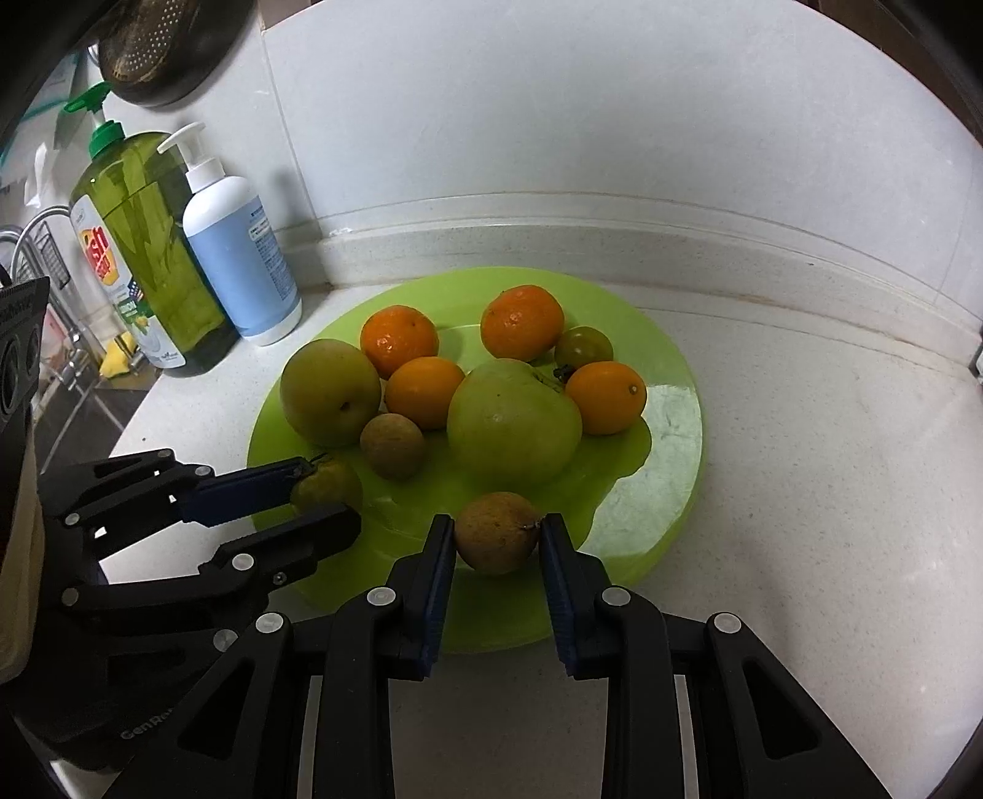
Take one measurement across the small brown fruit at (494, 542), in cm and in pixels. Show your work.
Physical size ≈ 2.7 cm
Opposite edges: (491, 576), (500, 492)
Apparent size = √((500 - 491)² + (576 - 492)²) = 84 px
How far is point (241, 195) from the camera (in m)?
0.174
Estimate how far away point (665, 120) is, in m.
0.161
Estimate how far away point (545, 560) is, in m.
0.103
